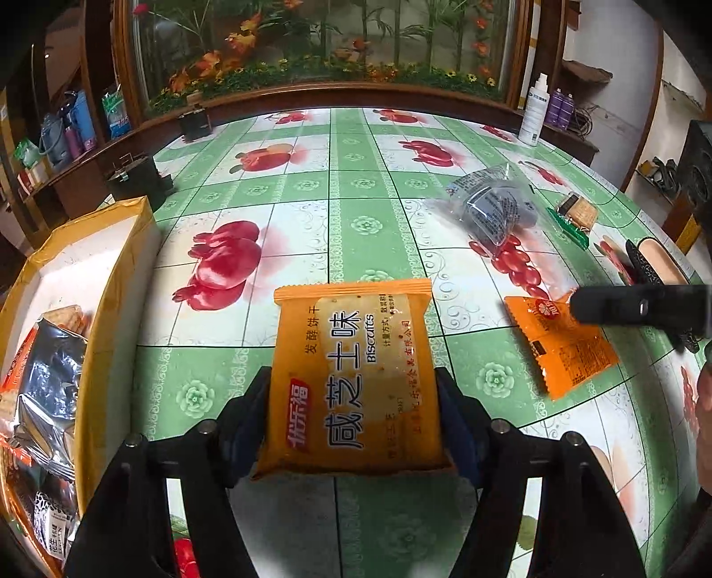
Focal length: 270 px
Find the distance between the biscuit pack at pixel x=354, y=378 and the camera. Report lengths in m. It's about 0.106 metres away.
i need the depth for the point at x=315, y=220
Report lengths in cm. That's 20.4 centimetres.
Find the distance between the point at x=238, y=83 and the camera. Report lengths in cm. About 81.5 centimetres from the camera.
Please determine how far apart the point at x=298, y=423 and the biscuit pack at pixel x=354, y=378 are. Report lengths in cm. About 2.8 centimetres apart.
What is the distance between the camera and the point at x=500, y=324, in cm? I'd estimate 14.7 centimetres.
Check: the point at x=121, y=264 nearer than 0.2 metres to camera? Yes
